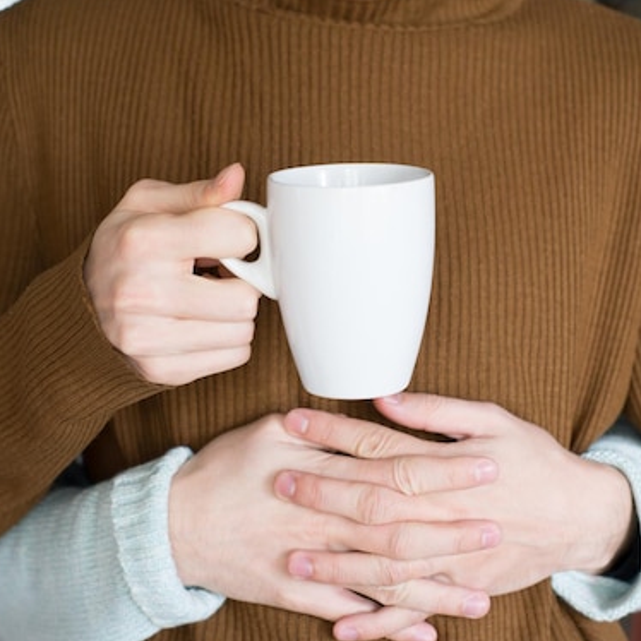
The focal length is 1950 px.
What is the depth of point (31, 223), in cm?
114.6
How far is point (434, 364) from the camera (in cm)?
110.2
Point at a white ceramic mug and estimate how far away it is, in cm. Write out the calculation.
Position in the image: (347, 271)
Edges: (335, 165), (362, 398)
Apparent span = √((362 - 335)² + (398 - 165)²) = 235 px
Physical span ≈ 11.4 cm
Distance from the camera = focal length · physical span / apparent span = 1950 · 11.4 / 235 = 94.6 cm
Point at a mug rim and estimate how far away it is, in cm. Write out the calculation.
Position in the image: (353, 175)
Edges: (269, 177), (432, 173)
Apparent span = √((432 - 269)² + (177 - 173)²) = 163 px
Physical span ≈ 8.2 cm
Distance from the camera = focal length · physical span / apparent span = 1950 · 8.2 / 163 = 98.1 cm
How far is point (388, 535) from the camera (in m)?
1.043
